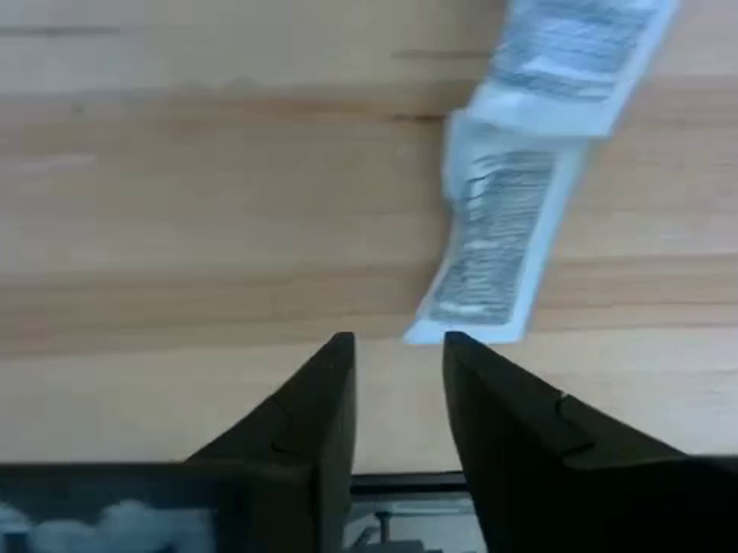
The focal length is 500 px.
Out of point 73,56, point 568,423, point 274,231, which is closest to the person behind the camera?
point 568,423

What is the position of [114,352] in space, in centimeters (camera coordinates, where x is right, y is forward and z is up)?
(-7.4, 14.3, -2.2)

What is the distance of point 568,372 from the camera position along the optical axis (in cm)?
15.3

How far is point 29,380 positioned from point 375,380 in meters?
0.11

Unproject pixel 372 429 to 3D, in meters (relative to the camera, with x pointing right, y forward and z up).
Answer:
(0.001, 0.169, -0.052)

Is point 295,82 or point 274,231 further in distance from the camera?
point 274,231

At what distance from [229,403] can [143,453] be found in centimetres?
4.6

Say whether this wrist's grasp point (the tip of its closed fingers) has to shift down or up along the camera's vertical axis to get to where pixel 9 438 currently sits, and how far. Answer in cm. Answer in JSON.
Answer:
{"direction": "down", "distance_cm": 3.8}

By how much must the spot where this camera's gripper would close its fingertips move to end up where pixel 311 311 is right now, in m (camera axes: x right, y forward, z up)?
(-0.025, 0.025, 0.008)

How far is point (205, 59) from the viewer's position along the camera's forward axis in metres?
0.09

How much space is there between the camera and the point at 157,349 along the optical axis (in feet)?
0.47

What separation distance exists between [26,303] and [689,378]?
19.5 centimetres

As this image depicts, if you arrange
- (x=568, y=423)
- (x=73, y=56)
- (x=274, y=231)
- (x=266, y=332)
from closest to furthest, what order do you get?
(x=568, y=423) → (x=73, y=56) → (x=274, y=231) → (x=266, y=332)

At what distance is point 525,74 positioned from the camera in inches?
3.47

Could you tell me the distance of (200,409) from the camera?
0.526 feet

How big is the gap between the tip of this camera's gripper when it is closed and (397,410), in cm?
5.9

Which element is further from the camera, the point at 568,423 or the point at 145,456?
the point at 145,456

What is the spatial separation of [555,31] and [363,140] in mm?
41

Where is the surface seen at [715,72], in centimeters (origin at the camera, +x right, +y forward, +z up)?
(6.8, 9.8, 4.0)

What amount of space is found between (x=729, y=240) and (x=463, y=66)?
0.08 meters

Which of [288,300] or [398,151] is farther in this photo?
[288,300]

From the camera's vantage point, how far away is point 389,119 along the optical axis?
10.2 cm

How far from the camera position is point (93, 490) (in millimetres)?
33

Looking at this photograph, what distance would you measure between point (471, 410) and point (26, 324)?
12.2 centimetres

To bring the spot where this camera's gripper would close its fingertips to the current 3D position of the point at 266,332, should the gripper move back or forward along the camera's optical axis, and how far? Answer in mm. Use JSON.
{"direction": "forward", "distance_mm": 30}

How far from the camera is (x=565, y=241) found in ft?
0.40

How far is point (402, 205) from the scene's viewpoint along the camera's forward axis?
0.376 ft
